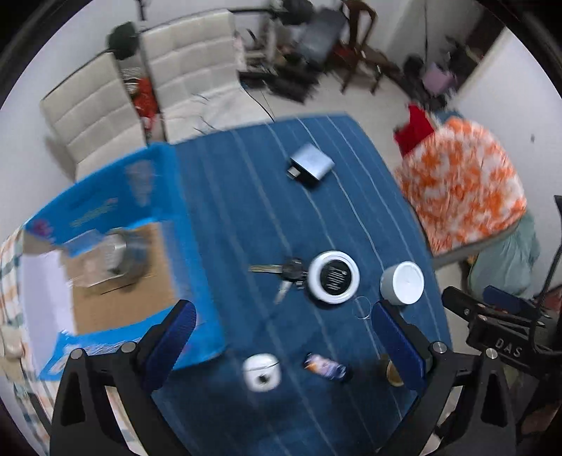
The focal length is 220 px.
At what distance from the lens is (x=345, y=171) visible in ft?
1.17

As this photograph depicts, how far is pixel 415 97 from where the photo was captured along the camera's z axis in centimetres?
171.0

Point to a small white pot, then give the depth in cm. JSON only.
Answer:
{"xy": [262, 372], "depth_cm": 25.0}

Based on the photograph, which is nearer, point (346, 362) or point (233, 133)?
point (346, 362)

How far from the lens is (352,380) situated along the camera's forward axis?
10.21 inches

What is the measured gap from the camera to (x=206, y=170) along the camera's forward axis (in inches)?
12.82

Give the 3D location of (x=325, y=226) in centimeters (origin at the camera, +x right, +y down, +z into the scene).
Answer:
(6.6, -2.0, 32.2)

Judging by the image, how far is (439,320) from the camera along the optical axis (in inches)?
11.80

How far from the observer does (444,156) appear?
51.2 centimetres

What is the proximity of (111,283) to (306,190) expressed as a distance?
13.70 inches

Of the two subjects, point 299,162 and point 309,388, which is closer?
point 309,388

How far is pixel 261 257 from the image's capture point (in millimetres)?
298

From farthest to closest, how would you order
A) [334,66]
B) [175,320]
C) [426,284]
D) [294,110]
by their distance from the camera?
[334,66], [294,110], [426,284], [175,320]

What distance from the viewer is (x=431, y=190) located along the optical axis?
0.61 m

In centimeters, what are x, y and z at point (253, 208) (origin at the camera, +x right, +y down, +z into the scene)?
(-4.2, -4.5, 31.5)

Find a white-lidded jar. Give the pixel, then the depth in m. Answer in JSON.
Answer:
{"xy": [404, 282], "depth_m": 0.279}

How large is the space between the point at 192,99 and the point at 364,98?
1565mm

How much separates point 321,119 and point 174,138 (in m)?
0.61

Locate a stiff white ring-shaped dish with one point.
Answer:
(334,277)

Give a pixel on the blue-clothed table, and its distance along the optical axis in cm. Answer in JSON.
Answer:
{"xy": [246, 196], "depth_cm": 32.0}

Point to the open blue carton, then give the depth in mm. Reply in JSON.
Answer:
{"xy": [105, 218], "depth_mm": 234}

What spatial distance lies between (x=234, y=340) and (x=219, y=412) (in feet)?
0.39
